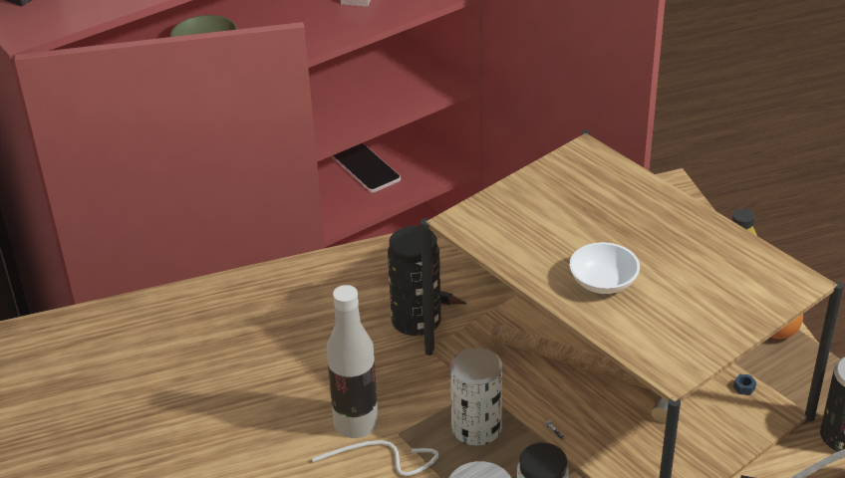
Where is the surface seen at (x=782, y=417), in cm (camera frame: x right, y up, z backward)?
(47.5, -23.6, -186.9)

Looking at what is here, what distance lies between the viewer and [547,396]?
1910 millimetres

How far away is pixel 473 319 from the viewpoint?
2.04 m

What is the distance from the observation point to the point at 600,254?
176.0cm

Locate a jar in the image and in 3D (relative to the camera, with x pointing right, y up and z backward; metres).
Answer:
(411, 281), at (-0.016, -0.058, -1.946)

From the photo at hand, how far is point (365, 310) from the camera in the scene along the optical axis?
6.773ft

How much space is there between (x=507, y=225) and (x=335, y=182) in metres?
1.06

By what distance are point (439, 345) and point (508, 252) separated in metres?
0.26

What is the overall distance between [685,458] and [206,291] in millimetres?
746

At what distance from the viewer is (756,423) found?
186.2cm

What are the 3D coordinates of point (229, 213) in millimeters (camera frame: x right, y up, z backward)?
(-319, 42, -2343)

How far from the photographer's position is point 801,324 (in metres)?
1.98

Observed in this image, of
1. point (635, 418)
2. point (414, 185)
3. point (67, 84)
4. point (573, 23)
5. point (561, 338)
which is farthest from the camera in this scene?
point (414, 185)

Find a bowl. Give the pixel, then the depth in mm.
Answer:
[604,267], 1757 mm

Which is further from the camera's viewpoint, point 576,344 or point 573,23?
point 573,23

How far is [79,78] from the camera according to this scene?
6.999 feet

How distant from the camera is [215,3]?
8.541 feet

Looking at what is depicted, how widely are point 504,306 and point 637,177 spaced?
288 mm

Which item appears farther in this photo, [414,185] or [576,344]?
[414,185]
